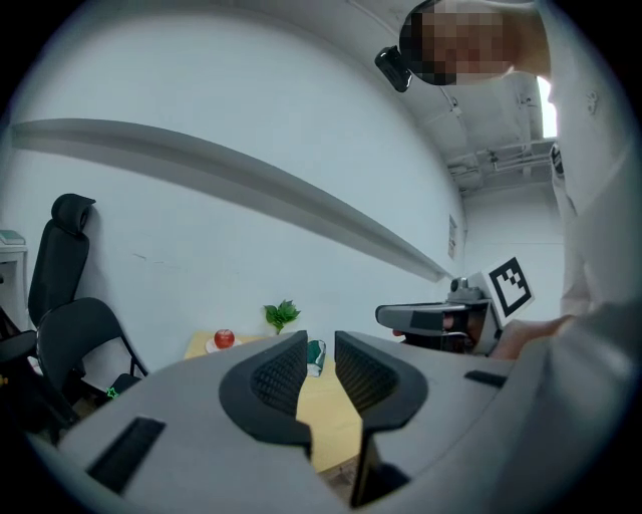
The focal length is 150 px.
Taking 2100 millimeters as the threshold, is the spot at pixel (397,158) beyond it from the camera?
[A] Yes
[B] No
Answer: [B]
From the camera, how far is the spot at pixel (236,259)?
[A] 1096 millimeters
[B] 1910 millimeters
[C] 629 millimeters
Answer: [C]
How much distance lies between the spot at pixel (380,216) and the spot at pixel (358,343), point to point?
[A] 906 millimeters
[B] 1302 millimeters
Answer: [A]
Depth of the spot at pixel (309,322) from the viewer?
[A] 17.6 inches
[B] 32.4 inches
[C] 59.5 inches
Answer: [B]
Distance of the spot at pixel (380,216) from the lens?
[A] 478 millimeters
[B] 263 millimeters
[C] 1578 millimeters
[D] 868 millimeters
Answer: [D]
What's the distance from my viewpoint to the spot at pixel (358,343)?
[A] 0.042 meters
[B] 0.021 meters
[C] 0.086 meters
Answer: [C]
